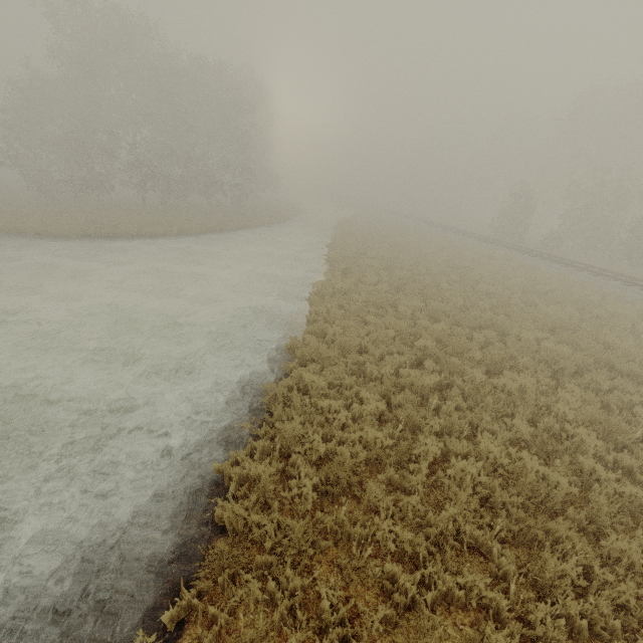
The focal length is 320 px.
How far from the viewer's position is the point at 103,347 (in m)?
9.63

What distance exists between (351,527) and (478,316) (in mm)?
9916

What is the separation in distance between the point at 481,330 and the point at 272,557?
33.7 ft

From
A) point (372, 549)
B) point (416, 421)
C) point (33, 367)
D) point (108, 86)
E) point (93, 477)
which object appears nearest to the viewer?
point (372, 549)

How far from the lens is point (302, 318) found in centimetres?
1203

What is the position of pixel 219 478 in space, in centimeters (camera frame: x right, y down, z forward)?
(-175, 270, 552)

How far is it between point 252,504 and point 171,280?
1300 cm

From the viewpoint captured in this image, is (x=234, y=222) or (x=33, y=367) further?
(x=234, y=222)

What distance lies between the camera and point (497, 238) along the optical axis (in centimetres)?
3322

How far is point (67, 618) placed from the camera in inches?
148

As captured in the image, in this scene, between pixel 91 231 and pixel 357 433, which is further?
pixel 91 231

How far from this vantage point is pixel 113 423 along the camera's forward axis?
22.3 feet

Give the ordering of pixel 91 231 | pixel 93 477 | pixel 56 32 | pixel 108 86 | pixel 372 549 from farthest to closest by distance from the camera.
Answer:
1. pixel 108 86
2. pixel 56 32
3. pixel 91 231
4. pixel 93 477
5. pixel 372 549

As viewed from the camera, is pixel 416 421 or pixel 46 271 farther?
pixel 46 271

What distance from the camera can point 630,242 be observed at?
76.7 ft

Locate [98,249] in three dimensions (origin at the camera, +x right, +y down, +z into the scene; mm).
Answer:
(-13065, -4217, 18875)

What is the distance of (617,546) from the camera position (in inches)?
175

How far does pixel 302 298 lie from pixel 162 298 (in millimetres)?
5866

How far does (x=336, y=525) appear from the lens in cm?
468

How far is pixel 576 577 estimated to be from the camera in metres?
4.16
